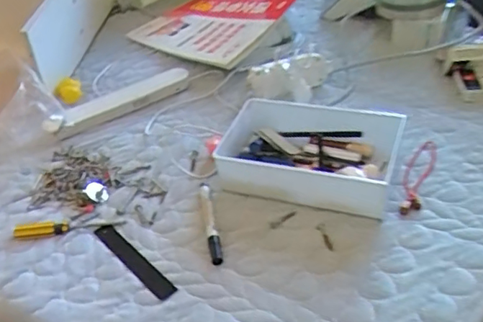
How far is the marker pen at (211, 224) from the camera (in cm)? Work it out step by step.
Opposite edges: (203, 183), (218, 265)
Actual size parallel to the image plane ≈ 10.3 cm
Size in the image = √((218 − 203)² + (265 − 183)²) = 83 px
Focal length ≈ 560 px
Depth = focal length × actual size / size in the image = 560 × 10.3 / 83 = 69.5 cm
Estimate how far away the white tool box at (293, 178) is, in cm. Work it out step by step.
Opposite edges: (223, 136), (394, 167)
Actual size parallel to the image plane ≈ 23.3 cm
Size in the image = √((394 − 223)² + (167 − 136)²) = 174 px
Depth = focal length × actual size / size in the image = 560 × 23.3 / 174 = 75.0 cm
